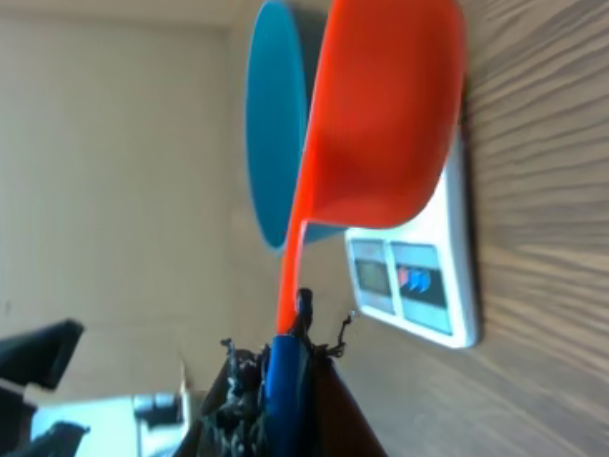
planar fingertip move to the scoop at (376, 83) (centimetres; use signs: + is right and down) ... (1.6, -4.5)
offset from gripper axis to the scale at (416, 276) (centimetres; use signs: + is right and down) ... (7.5, 12.7)
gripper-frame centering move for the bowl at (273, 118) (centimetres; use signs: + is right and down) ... (-2.1, 6.4)
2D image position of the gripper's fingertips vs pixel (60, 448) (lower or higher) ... higher
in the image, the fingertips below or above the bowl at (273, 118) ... below
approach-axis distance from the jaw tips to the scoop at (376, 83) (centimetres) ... 3.3
